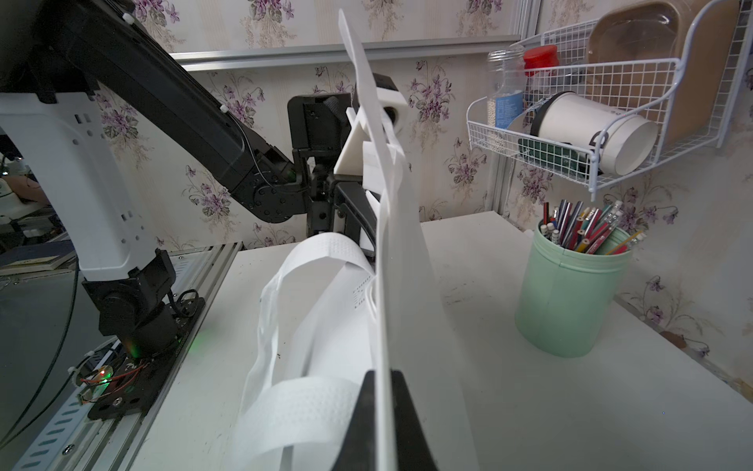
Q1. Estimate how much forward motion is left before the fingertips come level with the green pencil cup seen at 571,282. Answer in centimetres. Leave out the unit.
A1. 20.0

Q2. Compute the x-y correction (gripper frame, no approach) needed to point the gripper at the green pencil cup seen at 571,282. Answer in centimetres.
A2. 22.9 right / 10.3 down

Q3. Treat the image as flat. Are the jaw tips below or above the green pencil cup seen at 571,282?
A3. below

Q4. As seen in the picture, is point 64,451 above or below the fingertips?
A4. below

